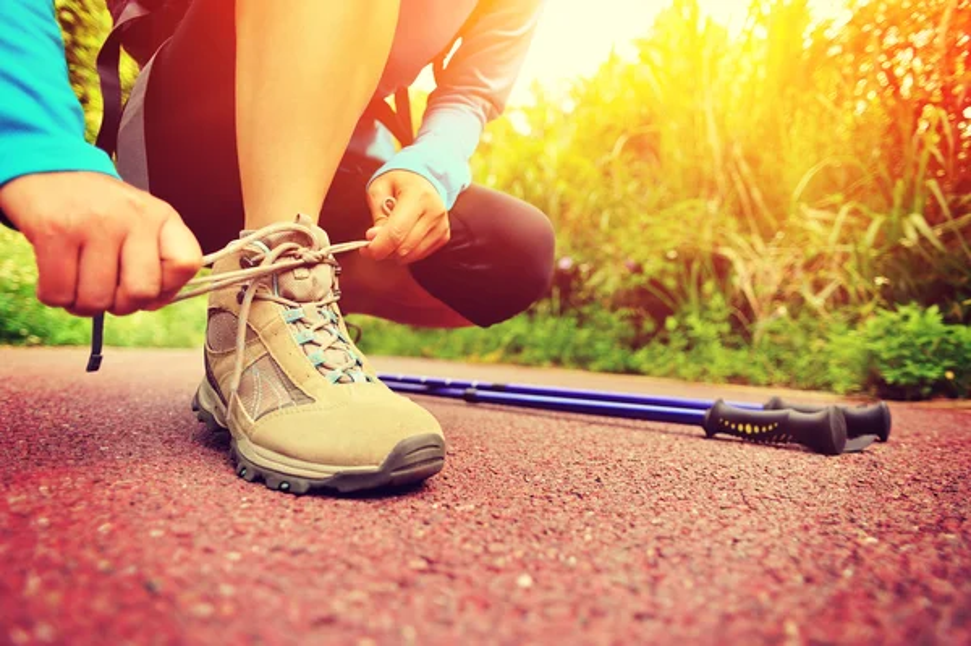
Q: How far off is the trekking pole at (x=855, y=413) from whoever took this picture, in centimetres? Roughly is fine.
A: 78 cm
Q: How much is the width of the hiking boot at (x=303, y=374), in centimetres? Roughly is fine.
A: 11 cm
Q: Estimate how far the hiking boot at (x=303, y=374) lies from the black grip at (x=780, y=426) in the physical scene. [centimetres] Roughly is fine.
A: 43 cm
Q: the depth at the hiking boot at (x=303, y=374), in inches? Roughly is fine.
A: 23 in
